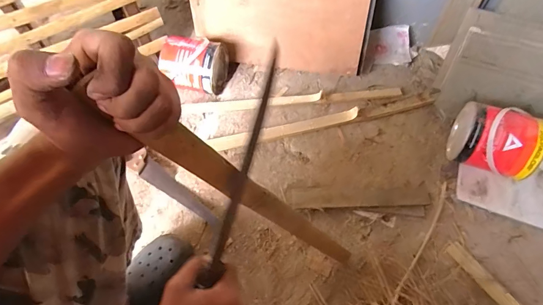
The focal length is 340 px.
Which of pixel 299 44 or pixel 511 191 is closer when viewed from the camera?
pixel 511 191

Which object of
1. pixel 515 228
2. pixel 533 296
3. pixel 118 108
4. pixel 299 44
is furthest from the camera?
pixel 299 44

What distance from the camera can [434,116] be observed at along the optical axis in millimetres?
973

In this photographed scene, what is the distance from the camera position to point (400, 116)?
972 millimetres

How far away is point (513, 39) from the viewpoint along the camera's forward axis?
884 millimetres

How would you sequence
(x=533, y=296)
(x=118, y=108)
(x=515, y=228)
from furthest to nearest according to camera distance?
(x=515, y=228)
(x=533, y=296)
(x=118, y=108)

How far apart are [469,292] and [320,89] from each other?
624 millimetres

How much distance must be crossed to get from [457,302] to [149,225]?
704 mm

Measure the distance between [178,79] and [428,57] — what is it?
2.519 ft

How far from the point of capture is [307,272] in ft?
2.47

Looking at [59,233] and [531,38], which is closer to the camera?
[59,233]

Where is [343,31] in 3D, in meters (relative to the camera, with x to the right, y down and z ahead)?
(0.210, -0.351, 0.986)

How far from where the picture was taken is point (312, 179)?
867 mm

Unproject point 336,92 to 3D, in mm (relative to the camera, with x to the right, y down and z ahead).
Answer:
(191, -178, 1010)

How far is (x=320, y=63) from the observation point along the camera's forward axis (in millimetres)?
1046

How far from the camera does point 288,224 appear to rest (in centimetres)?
49.5

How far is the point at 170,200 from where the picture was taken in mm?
857

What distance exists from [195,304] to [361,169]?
25.65 inches

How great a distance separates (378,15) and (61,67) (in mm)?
1068

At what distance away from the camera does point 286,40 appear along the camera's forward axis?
1.03 m

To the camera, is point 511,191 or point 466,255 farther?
point 511,191

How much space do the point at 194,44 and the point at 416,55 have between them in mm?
693

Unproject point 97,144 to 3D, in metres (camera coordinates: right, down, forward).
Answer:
(-0.124, -0.005, 0.244)
